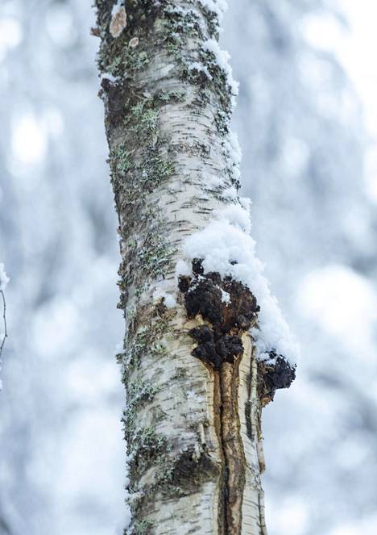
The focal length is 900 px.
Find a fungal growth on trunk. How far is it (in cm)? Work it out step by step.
Location: (217, 315)
Edges: (200, 260), (229, 363)
Size in pixels = sqrt((229 - 200)^2 + (363 - 260)^2) = 107 px
Real size: about 16.0 cm
Depth = focal length * real size / size in pixels = 900 * 16.0 / 107 = 134.6 cm
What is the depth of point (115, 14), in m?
1.760
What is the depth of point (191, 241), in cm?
138.6
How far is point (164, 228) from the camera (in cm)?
143.0
